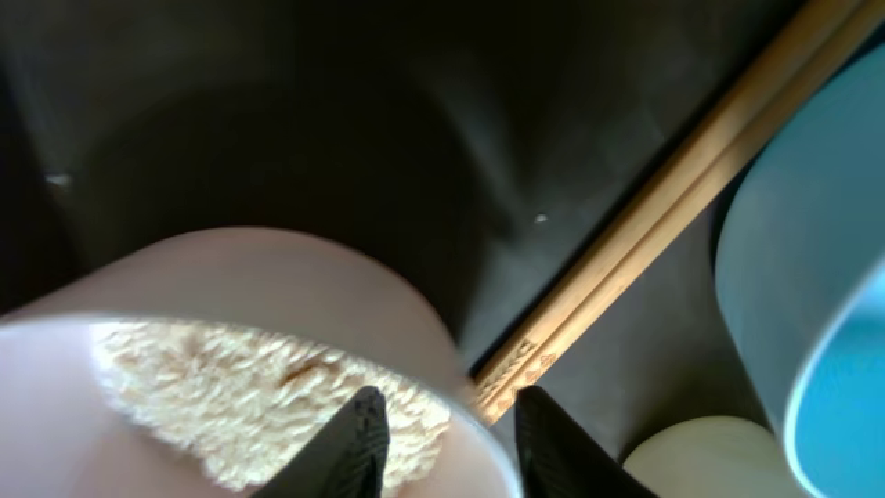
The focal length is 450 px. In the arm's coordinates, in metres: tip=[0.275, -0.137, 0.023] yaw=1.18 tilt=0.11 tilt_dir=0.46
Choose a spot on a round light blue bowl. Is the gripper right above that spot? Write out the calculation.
Round light blue bowl: pixel (799, 269)
Where the gripper would land: (434, 325)
Offset right in the image ≈ 0.063 m
Offset up in the image ≈ 0.036 m
Image right, in the arm's axes = (cos(yaw), sin(yaw)) = (cos(1.18), sin(1.18)) = (0.381, 0.925)
Image up, in the arm's axes = (-sin(yaw), cos(yaw)) = (-0.925, 0.381)
Move = offset right · image right + offset up · image up = 0.063 · (0.381, 0.925) + 0.036 · (-0.925, 0.381) = (-0.009, 0.072) m
Target = tip + move = (0.275, -0.137) + (-0.009, 0.072) = (0.266, -0.065) m
Distance to move = √((-0.009)² + 0.072²) = 0.073 m
Lined up (within 0.02 m)? 0.073 ≥ 0.02, so no
